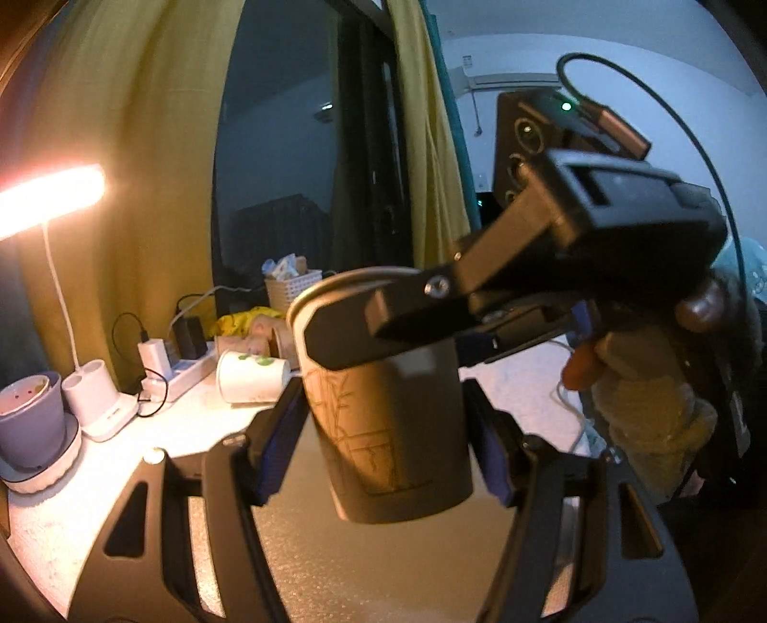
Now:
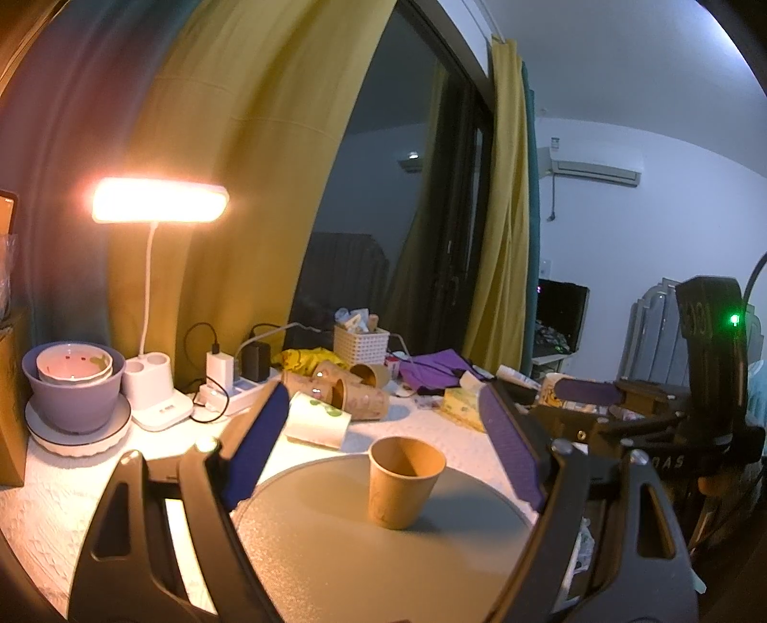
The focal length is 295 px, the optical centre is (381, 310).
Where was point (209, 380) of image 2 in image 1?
[148, 371]
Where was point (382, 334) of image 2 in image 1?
[314, 273]
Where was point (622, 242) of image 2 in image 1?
hidden
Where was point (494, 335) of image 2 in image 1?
[443, 254]
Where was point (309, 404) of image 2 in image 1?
[238, 360]
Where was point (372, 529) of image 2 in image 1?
[327, 482]
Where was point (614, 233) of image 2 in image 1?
hidden
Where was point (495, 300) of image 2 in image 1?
[435, 219]
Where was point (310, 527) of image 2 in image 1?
hidden
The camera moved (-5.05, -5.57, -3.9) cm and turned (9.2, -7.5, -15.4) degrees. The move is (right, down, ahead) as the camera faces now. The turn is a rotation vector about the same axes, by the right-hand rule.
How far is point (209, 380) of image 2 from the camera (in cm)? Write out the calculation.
In image 1: (148, 371)
Lens distortion: too large to triangulate
Estimated depth ≈ 40.8 cm
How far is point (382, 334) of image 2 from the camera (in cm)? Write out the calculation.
In image 1: (314, 273)
Lens distortion: small
Without the rotation = (314, 273) rotated by (-9.2, 7.5, 15.4) degrees = (359, 309)
Shift in y = 309 - 334 = -25 px
Pixels from centre = 309 - 310 = -1 px
Depth = (focal length * move down - pixels from centre * move ahead) / shift = (295 * (-5.57) - (-1) * (-3.9)) / (-25) = (-1643.15 - 3.9) / (-25) = -1647.05 / (-25) = 65.9 cm
